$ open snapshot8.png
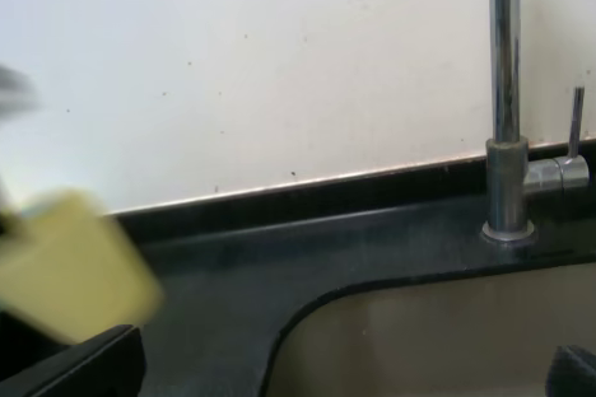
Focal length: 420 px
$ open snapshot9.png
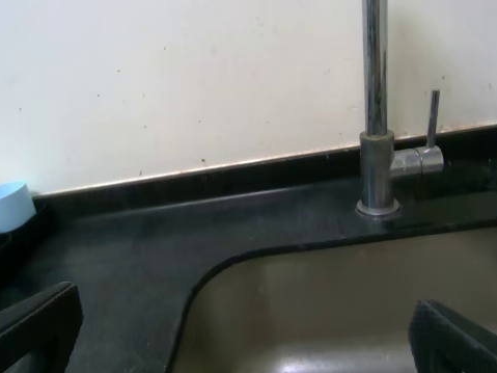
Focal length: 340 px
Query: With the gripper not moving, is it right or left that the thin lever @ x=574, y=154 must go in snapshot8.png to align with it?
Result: left
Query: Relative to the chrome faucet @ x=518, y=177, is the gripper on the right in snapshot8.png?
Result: no
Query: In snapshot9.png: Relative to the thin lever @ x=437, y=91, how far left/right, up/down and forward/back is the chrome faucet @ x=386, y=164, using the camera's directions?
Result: left: 4.4 centimeters / down: 7.6 centimeters / forward: 2.9 centimeters
